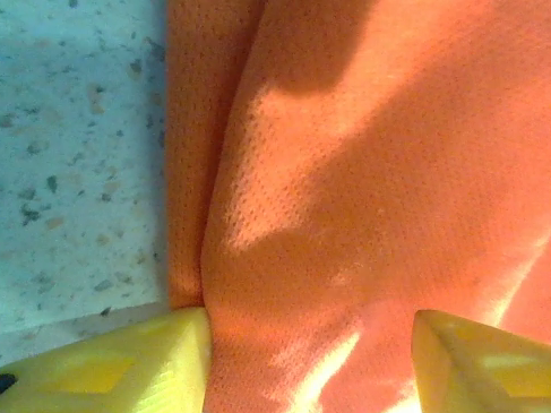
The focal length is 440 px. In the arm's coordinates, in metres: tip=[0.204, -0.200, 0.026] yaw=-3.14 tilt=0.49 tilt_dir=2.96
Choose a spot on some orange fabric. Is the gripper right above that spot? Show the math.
Orange fabric: pixel (419, 86)
Spot straight below the gripper: (310, 333)
Error right in the image ≈ 0.022 m
Error up in the image ≈ 0.051 m
Image right, in the arm's axes = (cos(yaw), sin(yaw)) = (cos(-3.14), sin(-3.14)) = (-1.000, -0.002)
Image up, in the arm's axes = (-sin(yaw), cos(yaw)) = (0.002, -1.000)
Move = error right · image right + error up · image up = 0.022 · (-1.000, -0.002) + 0.051 · (0.002, -1.000) = (-0.022, -0.051) m
Goal = tip + move = (0.204, -0.200) + (-0.022, -0.051) = (0.182, -0.251) m
Distance to move = √((-0.022)² + (-0.051)²) = 0.056 m
Lined up (within 0.02 m)? 0.056 ≥ 0.02, so no
